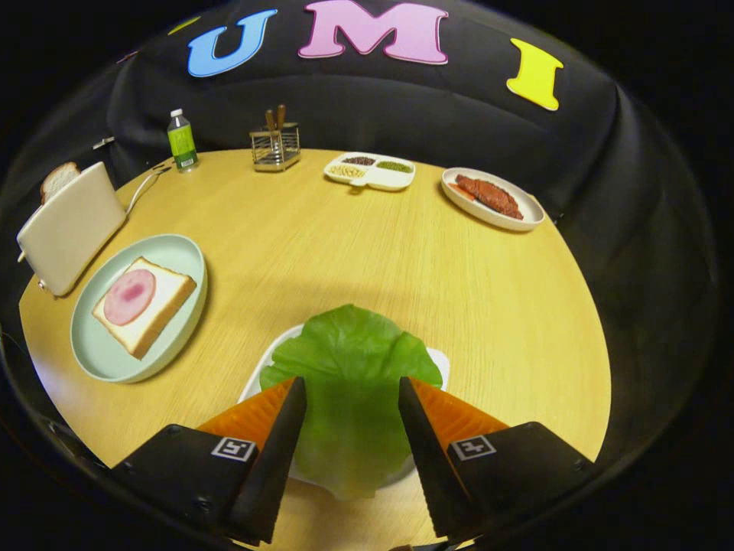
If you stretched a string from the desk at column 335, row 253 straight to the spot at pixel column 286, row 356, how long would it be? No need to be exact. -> Roughly 16 centimetres.
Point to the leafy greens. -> column 350, row 383
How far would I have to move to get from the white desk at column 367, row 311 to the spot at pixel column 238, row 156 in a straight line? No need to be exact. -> I can't find the white desk in this picture.
